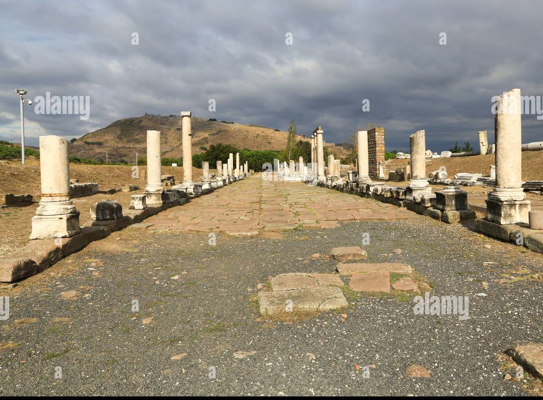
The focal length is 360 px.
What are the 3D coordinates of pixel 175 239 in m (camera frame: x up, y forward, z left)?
(-0.72, 6.71, 1.77)

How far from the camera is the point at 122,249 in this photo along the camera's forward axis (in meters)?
5.90

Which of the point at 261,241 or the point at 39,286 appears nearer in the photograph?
the point at 39,286

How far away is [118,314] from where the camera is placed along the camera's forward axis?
3.27 meters

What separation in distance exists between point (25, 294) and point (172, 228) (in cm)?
388

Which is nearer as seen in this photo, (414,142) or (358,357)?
(358,357)

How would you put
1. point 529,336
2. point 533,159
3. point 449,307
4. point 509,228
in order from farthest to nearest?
point 533,159
point 509,228
point 449,307
point 529,336

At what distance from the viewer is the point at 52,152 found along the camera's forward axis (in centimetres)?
595

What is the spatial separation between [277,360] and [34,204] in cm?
1353

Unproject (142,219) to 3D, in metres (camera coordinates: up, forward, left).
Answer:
(-0.47, 8.74, 3.08)

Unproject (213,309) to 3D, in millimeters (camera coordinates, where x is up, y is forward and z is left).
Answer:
(-1005, 3300, 526)

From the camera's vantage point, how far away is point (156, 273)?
4.51 metres

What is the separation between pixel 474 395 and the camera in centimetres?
198

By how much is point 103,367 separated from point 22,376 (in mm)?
479

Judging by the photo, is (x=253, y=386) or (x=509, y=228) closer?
(x=253, y=386)

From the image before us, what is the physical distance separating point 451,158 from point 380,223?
74.4 ft

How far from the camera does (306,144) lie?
6049 cm

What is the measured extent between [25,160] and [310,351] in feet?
96.3

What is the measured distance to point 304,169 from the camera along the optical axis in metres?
28.3

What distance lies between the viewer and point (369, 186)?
504 inches

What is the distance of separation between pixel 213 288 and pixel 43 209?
142 inches

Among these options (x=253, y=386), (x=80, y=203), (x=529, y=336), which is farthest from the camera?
(x=80, y=203)

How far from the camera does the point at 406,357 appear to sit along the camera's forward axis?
2366mm
